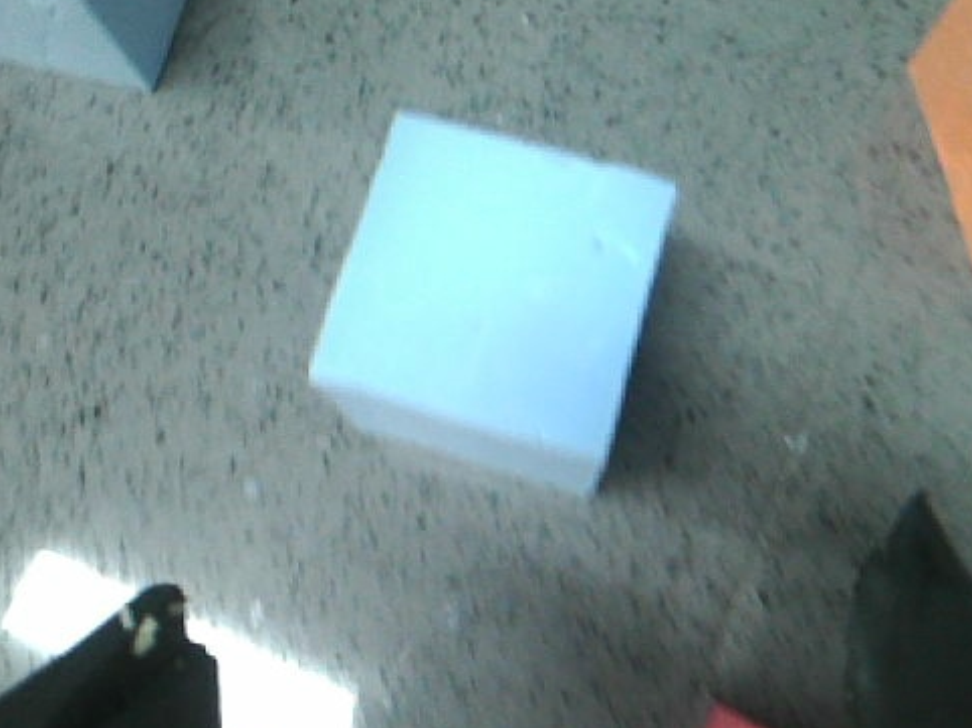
> How far are the fingers' ends from the block located at column 482, row 321? (in millimeters)
93mm
